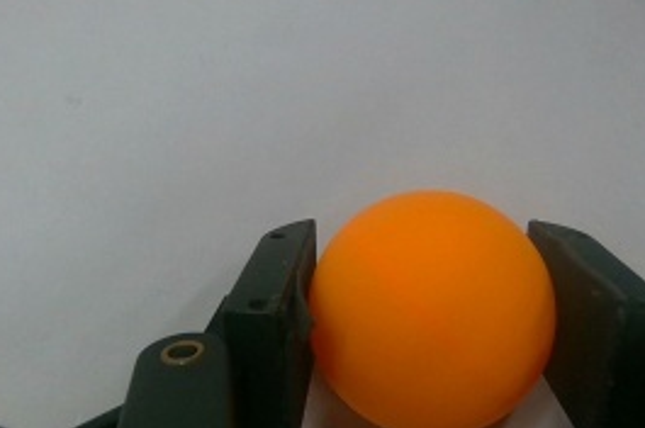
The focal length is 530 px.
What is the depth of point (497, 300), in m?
0.08
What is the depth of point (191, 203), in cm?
12.5
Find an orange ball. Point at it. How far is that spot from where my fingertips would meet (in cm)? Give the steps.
Where the fingertips would meet: pixel (414, 267), depth ≈ 11.2 cm
Orange ball: pixel (429, 288), depth ≈ 7.4 cm
Forward = object depth - fingertip depth = 7.4 - 11.2 = -3.8 cm
Right of the fingertips ≈ -0.1 cm
Down from the fingertips ≈ 0.2 cm
Straight-line distance = sqrt(forward^2 + right^2 + down^2) = sqrt((-3.8)^2 + (-0.1)^2 + 0.2^2) = 3.8 cm
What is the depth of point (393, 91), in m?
0.14
